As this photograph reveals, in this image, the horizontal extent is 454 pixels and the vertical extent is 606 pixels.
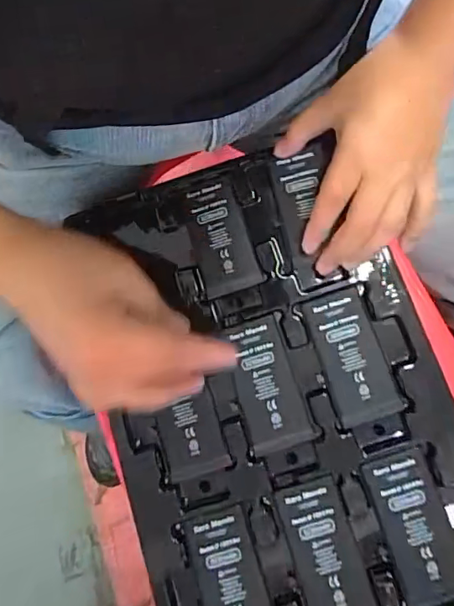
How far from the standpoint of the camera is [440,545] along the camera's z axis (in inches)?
14.60

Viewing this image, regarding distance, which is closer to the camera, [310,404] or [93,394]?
[93,394]

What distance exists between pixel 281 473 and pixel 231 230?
0.166m

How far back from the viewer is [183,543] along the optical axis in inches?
15.15

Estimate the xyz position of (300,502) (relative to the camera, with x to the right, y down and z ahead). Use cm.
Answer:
(4.7, 11.9, 37.9)

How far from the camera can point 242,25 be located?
0.251m

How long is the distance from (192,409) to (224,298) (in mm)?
78

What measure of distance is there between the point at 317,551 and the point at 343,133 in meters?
0.268

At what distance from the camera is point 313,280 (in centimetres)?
37.1

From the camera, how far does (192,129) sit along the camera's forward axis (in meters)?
0.300

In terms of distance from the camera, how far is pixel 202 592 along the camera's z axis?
384 millimetres

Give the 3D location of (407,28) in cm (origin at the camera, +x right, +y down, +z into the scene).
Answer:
(11.1, -16.8, 27.6)

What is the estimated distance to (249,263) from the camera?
376 mm

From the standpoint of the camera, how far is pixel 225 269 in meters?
0.377

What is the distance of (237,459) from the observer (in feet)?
1.251

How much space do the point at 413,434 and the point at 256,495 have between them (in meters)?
0.111

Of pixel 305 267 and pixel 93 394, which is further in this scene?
pixel 305 267

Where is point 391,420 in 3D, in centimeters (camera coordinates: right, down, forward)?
(10.8, 6.8, 37.1)

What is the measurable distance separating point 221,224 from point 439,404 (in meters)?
0.188

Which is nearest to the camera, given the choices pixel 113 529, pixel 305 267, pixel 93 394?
pixel 93 394

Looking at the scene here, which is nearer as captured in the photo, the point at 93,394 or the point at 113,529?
the point at 93,394

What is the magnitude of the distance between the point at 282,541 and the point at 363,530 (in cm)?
5.3

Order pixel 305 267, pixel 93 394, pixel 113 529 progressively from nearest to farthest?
pixel 93 394, pixel 305 267, pixel 113 529
